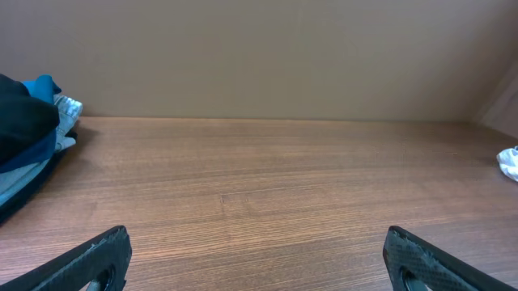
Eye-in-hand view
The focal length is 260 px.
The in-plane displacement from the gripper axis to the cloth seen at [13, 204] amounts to 298 millimeters left and 129 millimeters down.
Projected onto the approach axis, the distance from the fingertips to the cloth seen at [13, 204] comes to 179 millimeters.
